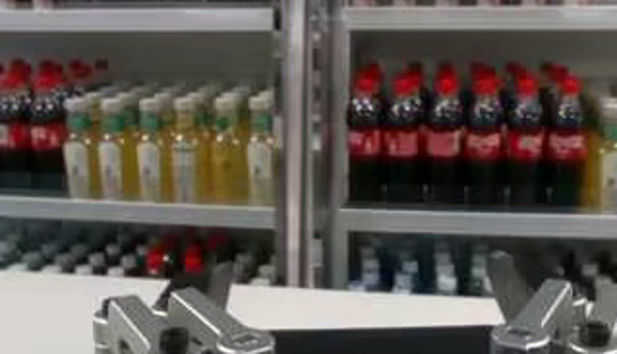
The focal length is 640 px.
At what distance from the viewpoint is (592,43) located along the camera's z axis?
1.319 m

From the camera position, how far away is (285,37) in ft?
3.312

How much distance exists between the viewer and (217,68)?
147.5cm

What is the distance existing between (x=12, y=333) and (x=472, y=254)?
0.920 metres

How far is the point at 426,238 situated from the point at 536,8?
1.778 feet

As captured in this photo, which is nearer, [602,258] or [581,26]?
[581,26]

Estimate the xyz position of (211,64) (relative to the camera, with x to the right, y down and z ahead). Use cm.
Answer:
(-22.3, -26.2, 147.5)

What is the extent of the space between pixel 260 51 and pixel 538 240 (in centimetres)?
73.8

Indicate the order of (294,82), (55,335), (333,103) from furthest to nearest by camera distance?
(333,103) > (294,82) > (55,335)

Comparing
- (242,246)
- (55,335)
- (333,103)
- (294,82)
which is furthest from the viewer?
(242,246)

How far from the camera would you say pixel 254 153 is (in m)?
1.172

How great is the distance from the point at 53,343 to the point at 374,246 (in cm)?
89.7

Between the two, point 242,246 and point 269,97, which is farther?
point 242,246

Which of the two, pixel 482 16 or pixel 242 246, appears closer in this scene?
pixel 482 16

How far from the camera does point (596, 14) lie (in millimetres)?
1023

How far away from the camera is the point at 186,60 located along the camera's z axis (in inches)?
58.40

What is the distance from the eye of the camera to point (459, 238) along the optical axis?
4.389 feet

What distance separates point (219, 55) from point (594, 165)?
0.846 metres

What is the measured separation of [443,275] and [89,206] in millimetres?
671

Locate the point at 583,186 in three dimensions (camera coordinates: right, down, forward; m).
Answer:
(0.485, 0.017, 1.093)

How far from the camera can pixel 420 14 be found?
1065mm

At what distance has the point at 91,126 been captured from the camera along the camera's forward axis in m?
1.242

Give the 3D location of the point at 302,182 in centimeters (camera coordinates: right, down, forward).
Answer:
(-0.8, 0.8, 105.5)
